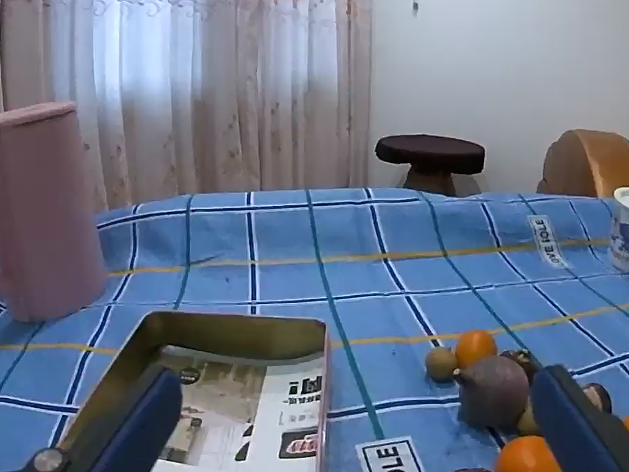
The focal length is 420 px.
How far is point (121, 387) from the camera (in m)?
0.249
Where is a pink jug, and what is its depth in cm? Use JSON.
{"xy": [22, 212], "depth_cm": 31.6}
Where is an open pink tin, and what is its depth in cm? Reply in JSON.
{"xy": [229, 440], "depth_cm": 25.2}
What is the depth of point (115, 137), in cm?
105.4
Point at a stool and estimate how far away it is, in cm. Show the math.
Position in the image: (429, 160)
Edge pixels: (375, 155), (481, 172)
Apparent size = sqrt((481 - 375)^2 + (172 - 155)^2) = 107 px
True size ≈ 58.1 cm
Depth = focal length * true size / apparent size = 420 * 58.1 / 107 = 228.1 cm
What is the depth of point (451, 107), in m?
2.533
